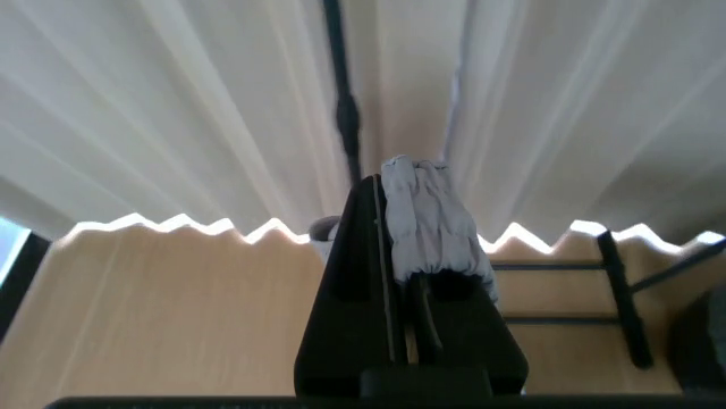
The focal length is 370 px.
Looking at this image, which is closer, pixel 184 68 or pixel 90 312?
pixel 184 68

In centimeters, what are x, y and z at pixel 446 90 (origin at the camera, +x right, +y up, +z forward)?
(15.3, 19.9, 65.0)

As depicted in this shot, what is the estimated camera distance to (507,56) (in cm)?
64.5

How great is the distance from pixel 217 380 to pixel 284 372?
0.210 metres

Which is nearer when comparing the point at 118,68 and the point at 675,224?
the point at 118,68

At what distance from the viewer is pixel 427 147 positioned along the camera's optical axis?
0.816 meters

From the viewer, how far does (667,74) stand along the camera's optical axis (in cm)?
61.3

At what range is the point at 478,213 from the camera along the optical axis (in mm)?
1085

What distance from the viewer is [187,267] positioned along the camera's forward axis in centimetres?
131.5

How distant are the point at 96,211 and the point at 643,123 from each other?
162.9cm

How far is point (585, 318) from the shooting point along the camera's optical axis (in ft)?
3.605

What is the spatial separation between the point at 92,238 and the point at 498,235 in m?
1.484

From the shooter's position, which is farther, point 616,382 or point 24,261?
point 24,261

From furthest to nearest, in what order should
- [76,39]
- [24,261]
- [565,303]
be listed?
[24,261] → [565,303] → [76,39]

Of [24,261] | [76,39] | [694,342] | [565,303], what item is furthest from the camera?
[24,261]

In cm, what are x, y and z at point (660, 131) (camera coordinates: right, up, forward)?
(63.1, 15.2, 77.0)

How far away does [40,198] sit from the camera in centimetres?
124.9

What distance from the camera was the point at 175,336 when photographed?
1.207 meters

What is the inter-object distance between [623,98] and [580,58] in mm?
166

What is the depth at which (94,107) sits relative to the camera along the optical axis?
79.6 centimetres

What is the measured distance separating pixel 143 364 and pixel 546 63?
4.480 feet

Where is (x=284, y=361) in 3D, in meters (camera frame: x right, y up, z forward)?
(-0.228, -0.482, 1.132)

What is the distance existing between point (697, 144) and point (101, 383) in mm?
1721
